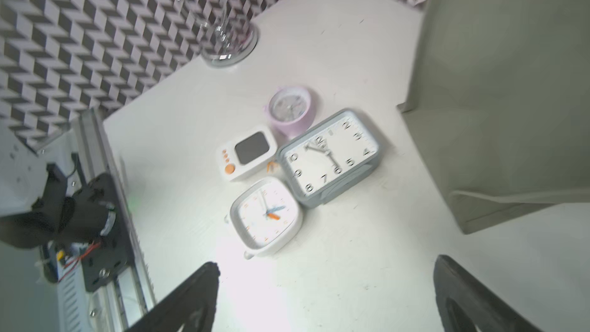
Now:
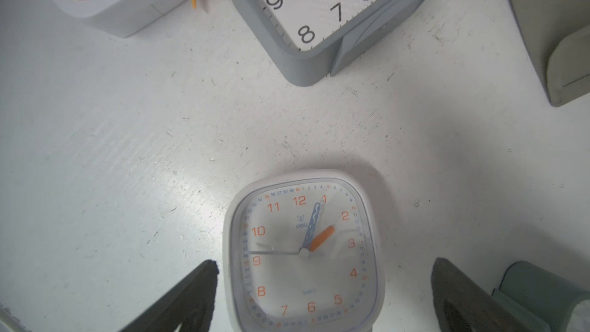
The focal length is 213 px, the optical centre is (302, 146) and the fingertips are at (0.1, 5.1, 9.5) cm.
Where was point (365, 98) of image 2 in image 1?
[340, 217]
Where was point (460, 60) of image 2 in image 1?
[398, 200]
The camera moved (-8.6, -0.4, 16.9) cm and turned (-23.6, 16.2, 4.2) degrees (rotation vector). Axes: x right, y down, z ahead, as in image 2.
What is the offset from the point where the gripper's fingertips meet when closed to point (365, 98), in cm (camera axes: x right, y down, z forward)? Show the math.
Match in image 1: (340, 217)
Lens distortion: small
With the camera's turn undone = (340, 217) rotated by (23.6, -16.2, -4.2) degrees = (280, 125)
Parallax in x = 280 - 365 = -85 px
Pixels from centre = 280 - 302 = -22 px
Depth = (focal length · move right - pixels from centre · move ahead) / parallax = (213 · (-8.6) - (-22) · 16.9) / (-85) = (-1831.8 - (-371.8)) / (-85) = -1460 / (-85) = 17.2 cm
Right of the camera ≈ 5.1 cm
Down from the camera ≈ -3.6 cm
Offset = (right, down, depth) - fingertips = (5.1, -3.6, 17.2) - (0.1, 5.1, 9.5) = (5.0, -8.7, 7.7) cm
Between the fingers? no
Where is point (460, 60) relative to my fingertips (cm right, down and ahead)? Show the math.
Match in image 1: (398, 200)
Lens distortion: small
With the camera's turn undone = (398, 200) rotated by (23.6, -16.2, -4.2) degrees = (331, 105)
Parallax in x = 331 - 460 = -129 px
Pixels from centre = 331 - 302 = 29 px
Depth = (focal length · move right - pixels from centre · move ahead) / parallax = (213 · (-8.6) - 29 · 16.9) / (-129) = (-1831.8 - 490.1) / (-129) = -2321.9 / (-129) = 18.0 cm
Right of the camera ≈ 13.4 cm
Down from the camera ≈ -6.9 cm
Offset = (right, down, depth) - fingertips = (13.4, -6.9, 18.0) - (0.1, 5.1, 9.5) = (13.3, -12.0, 8.5) cm
Between the fingers? no
